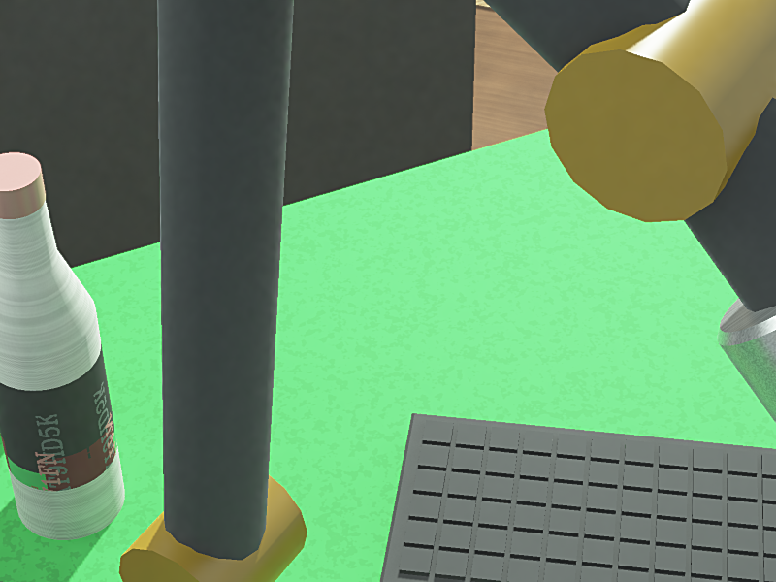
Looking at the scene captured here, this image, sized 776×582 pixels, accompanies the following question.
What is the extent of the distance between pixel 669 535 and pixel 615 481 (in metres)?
0.047

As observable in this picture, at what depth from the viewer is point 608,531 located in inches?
36.91

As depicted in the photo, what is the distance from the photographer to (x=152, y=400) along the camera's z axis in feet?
3.410

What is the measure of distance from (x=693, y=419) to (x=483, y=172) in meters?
0.264

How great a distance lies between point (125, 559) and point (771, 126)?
38.7cm

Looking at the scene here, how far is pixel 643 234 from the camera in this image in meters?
1.152

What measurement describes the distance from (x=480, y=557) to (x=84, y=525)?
0.711ft

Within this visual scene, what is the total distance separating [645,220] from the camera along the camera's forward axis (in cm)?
53.4

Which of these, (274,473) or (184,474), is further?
(274,473)

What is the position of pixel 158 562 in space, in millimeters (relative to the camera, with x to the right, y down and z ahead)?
(-101, 119, 766)

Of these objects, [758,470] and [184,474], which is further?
[758,470]

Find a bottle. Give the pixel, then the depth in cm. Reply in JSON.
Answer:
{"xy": [50, 373], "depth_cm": 87.7}

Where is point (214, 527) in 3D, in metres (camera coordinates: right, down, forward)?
(-0.074, 0.101, 0.751)

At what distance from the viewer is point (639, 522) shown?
0.942 metres

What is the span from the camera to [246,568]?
0.774m

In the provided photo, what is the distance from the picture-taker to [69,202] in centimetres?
150.6

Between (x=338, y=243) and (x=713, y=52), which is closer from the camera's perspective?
(x=713, y=52)

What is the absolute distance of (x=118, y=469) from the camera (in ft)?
3.155
